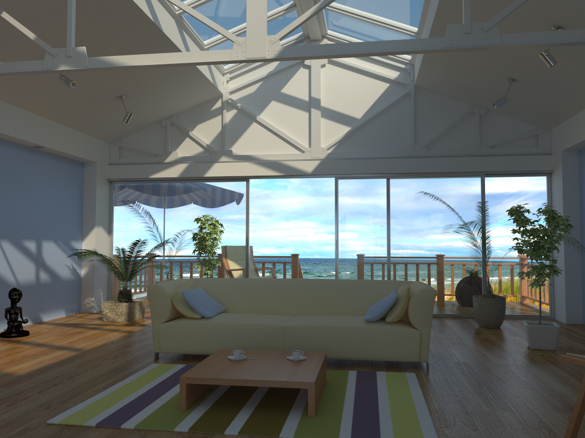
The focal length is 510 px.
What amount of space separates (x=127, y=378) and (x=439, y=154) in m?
5.13

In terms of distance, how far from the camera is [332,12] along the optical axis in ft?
21.6

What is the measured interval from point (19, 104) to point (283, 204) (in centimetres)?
874

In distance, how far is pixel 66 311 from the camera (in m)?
7.02

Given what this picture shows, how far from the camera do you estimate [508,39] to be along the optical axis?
125 inches

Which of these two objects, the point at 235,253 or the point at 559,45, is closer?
the point at 559,45

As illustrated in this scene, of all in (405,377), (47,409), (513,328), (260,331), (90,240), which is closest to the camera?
(47,409)

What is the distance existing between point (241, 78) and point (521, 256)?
15.6 feet

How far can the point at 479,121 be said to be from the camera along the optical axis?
706 cm

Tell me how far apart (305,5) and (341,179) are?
2358mm

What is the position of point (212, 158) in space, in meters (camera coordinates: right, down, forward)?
(-1.19, -0.91, 7.55)

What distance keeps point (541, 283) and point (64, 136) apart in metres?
5.94

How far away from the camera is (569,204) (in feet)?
21.2

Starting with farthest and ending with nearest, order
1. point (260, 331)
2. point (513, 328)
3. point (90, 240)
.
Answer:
point (90, 240)
point (513, 328)
point (260, 331)

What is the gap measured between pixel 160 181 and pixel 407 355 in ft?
16.4

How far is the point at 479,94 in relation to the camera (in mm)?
6598

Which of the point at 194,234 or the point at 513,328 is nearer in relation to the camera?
the point at 513,328

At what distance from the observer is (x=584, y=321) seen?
633 centimetres

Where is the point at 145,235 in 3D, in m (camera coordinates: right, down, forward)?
(-2.24, 0.26, 7.72)

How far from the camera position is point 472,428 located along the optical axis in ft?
8.97

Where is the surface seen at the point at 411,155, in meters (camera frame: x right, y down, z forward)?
(1.67, -0.90, 7.12)

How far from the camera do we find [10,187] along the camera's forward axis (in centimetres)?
593

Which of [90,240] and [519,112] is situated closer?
[519,112]
